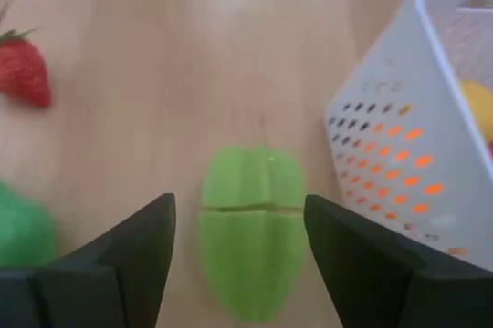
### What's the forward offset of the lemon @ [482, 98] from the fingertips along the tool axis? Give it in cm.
6.7 cm

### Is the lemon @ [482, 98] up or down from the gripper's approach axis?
Up

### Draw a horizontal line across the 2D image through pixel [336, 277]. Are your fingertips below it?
No

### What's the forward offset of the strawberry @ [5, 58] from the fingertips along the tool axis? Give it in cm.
5.1 cm

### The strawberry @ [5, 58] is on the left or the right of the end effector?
Left

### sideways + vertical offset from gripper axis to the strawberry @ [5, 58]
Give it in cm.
Left 10.6 cm and up 5.3 cm

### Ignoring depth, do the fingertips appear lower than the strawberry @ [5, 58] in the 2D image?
Yes

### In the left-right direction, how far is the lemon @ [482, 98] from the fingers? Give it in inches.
Right 5.5 in

